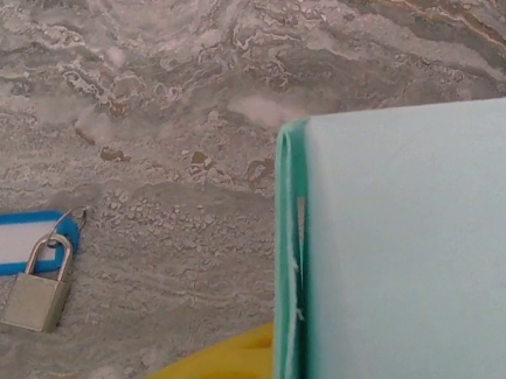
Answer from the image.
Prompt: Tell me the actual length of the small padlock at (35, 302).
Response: around 1.3 inches

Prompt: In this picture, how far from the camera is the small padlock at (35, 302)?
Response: around 6.1 inches

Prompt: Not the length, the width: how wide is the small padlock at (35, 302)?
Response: around 0.7 inches

